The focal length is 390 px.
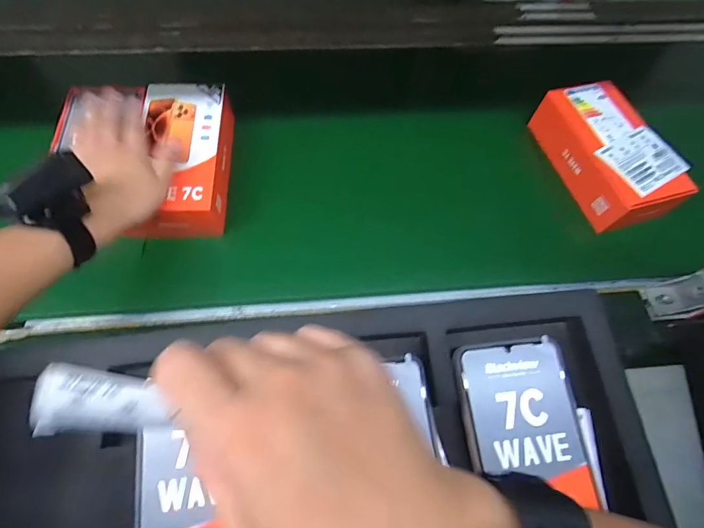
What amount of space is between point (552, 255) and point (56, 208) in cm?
58.7

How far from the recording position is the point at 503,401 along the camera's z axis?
0.903 ft

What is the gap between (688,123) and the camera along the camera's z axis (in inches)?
49.90

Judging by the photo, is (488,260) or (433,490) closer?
(433,490)

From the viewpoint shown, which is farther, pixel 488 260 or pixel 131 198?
pixel 488 260

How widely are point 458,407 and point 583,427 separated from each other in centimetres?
8.9

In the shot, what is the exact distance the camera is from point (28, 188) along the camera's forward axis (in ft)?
0.900

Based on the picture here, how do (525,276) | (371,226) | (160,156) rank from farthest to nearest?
(371,226)
(525,276)
(160,156)

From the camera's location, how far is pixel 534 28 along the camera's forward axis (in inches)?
25.47

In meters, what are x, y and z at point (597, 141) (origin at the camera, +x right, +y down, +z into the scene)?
(0.290, -0.145, 0.471)

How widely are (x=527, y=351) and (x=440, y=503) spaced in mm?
179

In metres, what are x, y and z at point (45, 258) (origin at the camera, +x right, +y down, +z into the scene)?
(-0.225, -0.004, 0.285)

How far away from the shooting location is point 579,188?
19.52 inches

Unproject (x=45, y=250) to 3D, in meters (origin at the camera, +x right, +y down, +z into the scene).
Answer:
(-0.226, -0.010, 0.286)

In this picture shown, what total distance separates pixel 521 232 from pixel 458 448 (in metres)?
0.430

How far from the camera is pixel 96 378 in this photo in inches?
5.68

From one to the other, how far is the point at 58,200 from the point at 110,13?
3.297 feet

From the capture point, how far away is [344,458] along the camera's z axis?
0.136 m

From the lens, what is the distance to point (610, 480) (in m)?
0.267

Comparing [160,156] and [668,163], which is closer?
[160,156]

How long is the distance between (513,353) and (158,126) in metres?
0.435

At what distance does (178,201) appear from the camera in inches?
15.75

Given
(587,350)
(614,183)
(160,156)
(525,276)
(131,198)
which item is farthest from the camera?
(525,276)
